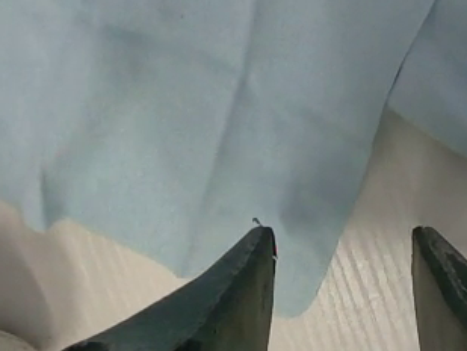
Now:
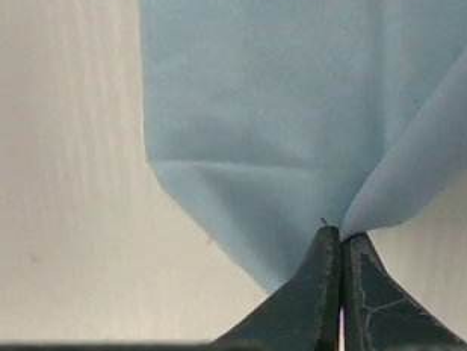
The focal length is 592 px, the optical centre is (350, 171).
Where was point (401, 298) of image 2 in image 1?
on the gripper
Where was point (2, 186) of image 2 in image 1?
out of view
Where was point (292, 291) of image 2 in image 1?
on the gripper
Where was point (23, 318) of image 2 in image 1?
out of view
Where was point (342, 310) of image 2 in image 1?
on the gripper
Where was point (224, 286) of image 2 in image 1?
out of view
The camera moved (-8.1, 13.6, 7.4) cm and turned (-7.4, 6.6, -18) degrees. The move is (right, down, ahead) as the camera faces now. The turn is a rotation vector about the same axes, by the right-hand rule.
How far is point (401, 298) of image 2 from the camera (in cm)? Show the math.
Same point in image 1: it moves with the camera, so can't triangulate
Estimated depth ≈ 9.8 cm
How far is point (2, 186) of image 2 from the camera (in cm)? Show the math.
Same point in image 1: out of view, so can't triangulate
Estimated depth ≈ 19.1 cm
